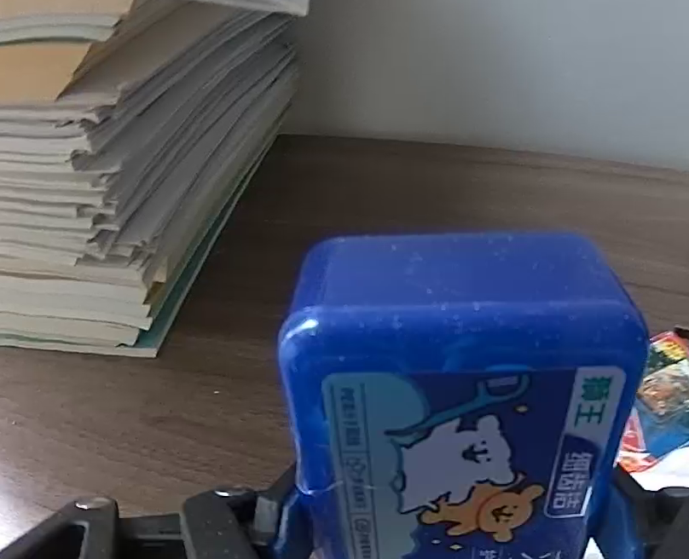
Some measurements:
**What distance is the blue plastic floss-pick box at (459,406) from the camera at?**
The camera is 3.7 inches from the blue plastic floss-pick box at (459,406).

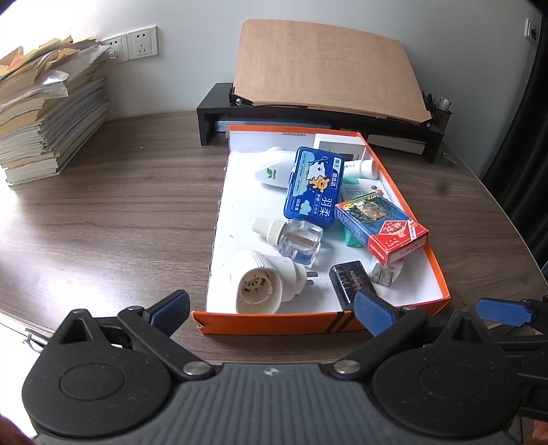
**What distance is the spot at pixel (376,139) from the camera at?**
The camera is 18.3 inches from the spot at pixel (376,139).

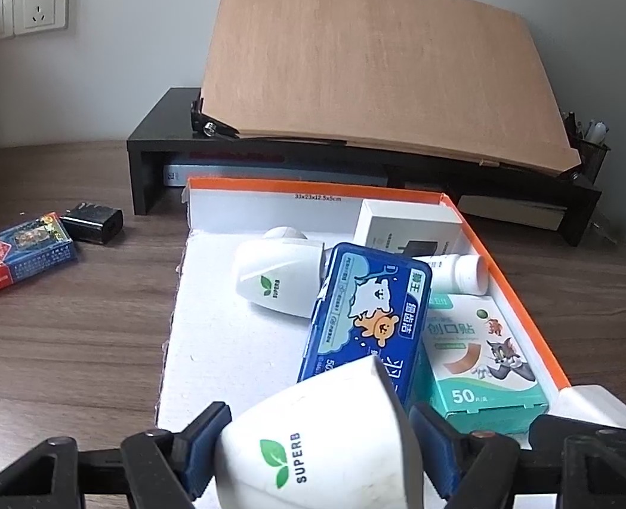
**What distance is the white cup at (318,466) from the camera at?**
The camera is 3.9 inches from the white cup at (318,466).

